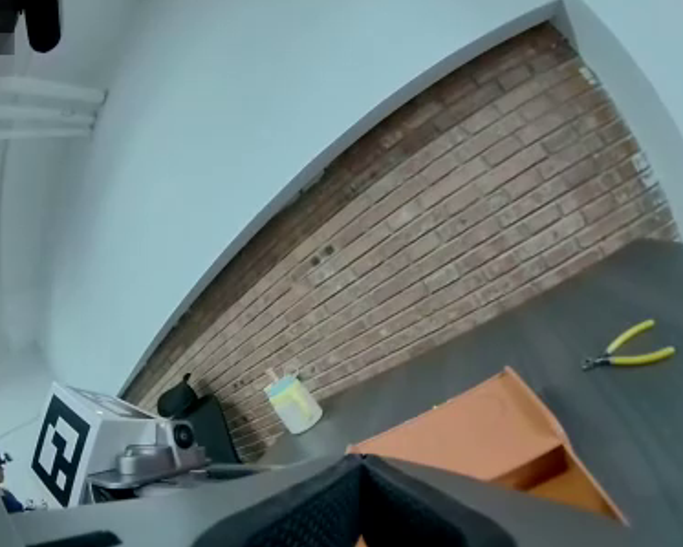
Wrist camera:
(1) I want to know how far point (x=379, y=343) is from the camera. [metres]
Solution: approximately 0.979 m
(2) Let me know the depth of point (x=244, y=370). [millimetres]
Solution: approximately 1280 mm
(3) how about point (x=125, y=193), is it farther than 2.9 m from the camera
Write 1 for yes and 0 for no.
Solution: 0
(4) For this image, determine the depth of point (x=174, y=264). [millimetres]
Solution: approximately 1171 mm
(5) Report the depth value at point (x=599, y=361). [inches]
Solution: approximately 10.5 in
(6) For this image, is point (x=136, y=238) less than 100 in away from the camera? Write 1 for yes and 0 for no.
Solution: 1
